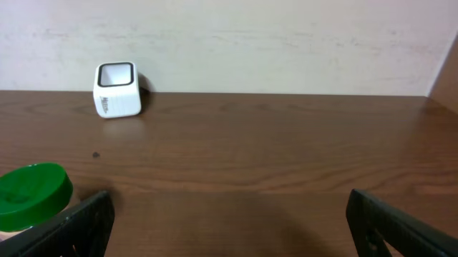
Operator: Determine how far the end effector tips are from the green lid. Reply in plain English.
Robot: Straight-line range from the fingertips to the green lid: 210 mm.
